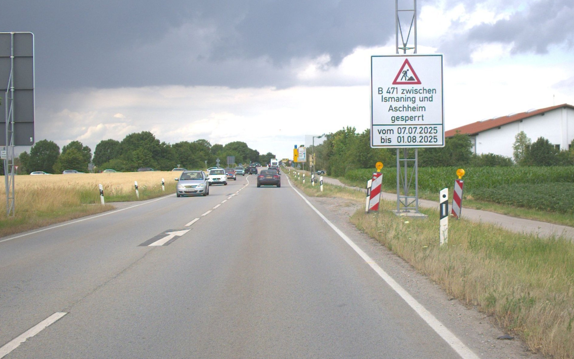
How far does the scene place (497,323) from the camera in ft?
31.9

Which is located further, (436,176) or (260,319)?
(436,176)

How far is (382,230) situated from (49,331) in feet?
42.5

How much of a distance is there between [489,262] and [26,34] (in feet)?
72.7

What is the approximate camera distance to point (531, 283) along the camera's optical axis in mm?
10997

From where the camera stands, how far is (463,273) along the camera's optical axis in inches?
504

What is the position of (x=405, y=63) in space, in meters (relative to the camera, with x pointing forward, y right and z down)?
(27.77, 3.19, -3.10)

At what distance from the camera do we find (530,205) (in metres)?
38.8

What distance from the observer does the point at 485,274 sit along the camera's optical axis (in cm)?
1222

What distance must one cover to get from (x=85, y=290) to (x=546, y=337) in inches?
241

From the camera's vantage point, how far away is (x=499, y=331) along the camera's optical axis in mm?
9362

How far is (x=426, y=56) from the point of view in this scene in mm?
27755

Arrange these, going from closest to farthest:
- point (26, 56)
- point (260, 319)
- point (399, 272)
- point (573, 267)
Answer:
1. point (260, 319)
2. point (573, 267)
3. point (399, 272)
4. point (26, 56)

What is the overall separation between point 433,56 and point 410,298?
1690 centimetres

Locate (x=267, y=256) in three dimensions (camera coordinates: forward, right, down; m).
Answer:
(17.09, -0.32, 1.25)

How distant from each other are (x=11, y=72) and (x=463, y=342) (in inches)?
1010

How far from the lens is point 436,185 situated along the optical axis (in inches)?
2392

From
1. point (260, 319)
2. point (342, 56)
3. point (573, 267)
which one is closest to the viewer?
point (260, 319)

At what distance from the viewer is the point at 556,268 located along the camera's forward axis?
42.4ft

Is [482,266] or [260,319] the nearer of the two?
[260,319]

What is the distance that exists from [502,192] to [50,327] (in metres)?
35.7

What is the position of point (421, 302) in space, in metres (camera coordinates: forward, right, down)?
(11.42, 1.49, 1.34)

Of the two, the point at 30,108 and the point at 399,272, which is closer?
the point at 399,272
